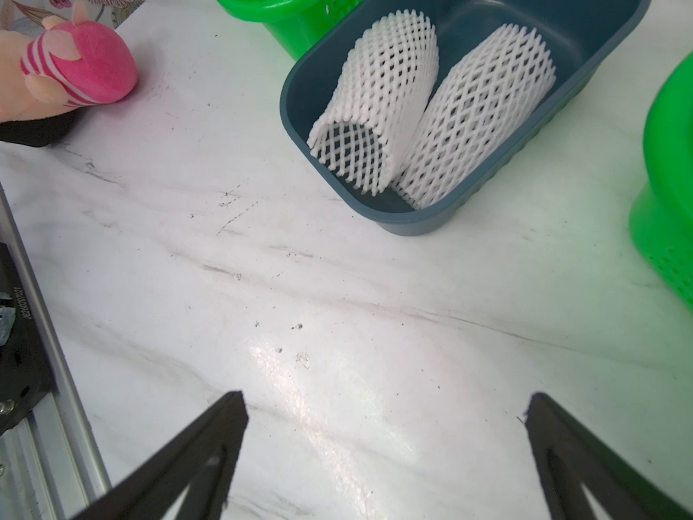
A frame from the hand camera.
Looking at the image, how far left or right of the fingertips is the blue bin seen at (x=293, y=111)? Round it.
7 centimetres left, roughly.

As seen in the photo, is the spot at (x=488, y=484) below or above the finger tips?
The spot at (x=488, y=484) appears below the finger tips in the photo.

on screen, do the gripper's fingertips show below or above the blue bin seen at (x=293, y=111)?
The gripper's fingertips appear below the blue bin seen at (x=293, y=111) in the camera image.

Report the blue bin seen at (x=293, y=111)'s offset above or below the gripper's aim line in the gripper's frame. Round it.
It's 8 centimetres up in the gripper's frame.

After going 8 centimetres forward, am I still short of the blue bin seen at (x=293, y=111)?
Yes

